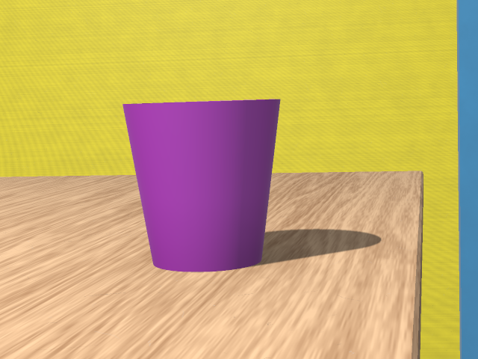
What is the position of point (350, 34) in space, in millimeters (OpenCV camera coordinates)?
(373, -483, 2940)

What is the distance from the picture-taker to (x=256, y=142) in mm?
458

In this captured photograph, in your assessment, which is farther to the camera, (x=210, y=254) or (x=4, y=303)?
(x=210, y=254)

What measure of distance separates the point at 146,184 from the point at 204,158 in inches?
1.51

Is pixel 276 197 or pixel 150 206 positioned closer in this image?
pixel 150 206

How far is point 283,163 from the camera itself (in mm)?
3002

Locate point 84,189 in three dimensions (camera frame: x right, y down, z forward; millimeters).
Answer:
(-162, 11, 922)

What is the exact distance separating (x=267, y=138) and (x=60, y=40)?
8.814 feet

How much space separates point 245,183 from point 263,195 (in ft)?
0.060

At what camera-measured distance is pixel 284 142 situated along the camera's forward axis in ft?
9.825

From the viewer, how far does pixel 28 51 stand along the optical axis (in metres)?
3.050

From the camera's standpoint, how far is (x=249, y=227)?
0.467 meters

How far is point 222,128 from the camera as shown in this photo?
44.5 cm

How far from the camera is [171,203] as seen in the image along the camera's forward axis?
0.457m

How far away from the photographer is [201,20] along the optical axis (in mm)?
2983

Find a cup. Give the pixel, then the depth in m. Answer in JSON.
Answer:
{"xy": [204, 179], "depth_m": 0.450}

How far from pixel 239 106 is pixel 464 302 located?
1108 millimetres

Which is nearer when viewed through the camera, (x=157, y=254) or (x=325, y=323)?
(x=325, y=323)
